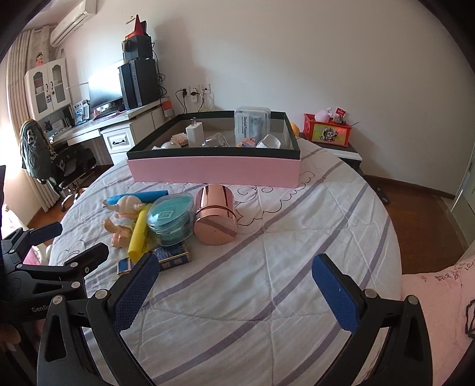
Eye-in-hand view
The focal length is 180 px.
- If you stretched a string from the rose-gold cylinder at [215, 213] straight to the desk at [88, 128], how long would it be? Round it. Don't use digits.
- one hundred forty-four centimetres
- If you measured straight from the white charger at [194, 132] to the floss pack at [250, 123] with a ruler, what would you get? Round it. Don't use digits.
- twelve centimetres
- What width must the gripper clear to close on the rose-gold cylinder at [215, 213]? Round it. Don't use digits.
- four centimetres
- Which sits closer to the camera, the floss pack at [250, 123] or the small blue-and-gold box at [174, 256], in this frame?
- the small blue-and-gold box
- Which of these two is further from the camera: the pink box at [213, 170], the white charger at [194, 132]?
- the white charger
